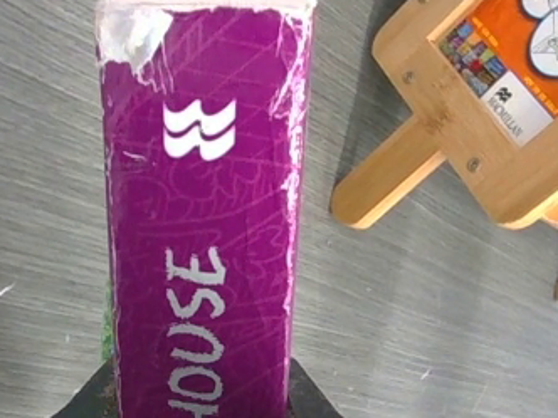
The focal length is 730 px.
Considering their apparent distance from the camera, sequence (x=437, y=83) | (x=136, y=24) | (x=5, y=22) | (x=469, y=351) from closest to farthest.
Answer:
(x=136, y=24) < (x=5, y=22) < (x=437, y=83) < (x=469, y=351)

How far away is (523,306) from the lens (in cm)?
63.4

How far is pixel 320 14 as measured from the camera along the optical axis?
1.356 ft

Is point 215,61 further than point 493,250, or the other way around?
point 493,250

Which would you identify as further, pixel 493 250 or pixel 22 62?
pixel 493 250

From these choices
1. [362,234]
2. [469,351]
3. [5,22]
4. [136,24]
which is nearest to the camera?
[136,24]

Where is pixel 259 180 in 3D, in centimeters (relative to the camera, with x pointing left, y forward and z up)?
(0.2, 8.3, 0.3)

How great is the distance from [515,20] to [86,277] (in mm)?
255

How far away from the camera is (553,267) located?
2.194ft

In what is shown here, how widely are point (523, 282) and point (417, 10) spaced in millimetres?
298

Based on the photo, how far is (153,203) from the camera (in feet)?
0.269

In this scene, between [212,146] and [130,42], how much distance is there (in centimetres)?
1.4

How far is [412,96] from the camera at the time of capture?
0.412m

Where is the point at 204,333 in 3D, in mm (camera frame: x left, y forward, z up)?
(9, 88, -15)

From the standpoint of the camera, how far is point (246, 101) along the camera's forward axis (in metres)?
0.080

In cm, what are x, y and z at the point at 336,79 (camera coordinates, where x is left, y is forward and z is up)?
(-3.2, 42.9, 7.3)

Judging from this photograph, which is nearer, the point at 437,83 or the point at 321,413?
the point at 321,413

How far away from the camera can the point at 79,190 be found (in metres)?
0.306

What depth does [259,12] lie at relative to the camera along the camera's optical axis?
77 millimetres

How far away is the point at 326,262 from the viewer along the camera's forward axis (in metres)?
0.434

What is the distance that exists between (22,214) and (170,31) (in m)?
0.231

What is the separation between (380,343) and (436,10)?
0.208m

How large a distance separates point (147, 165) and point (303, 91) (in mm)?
19
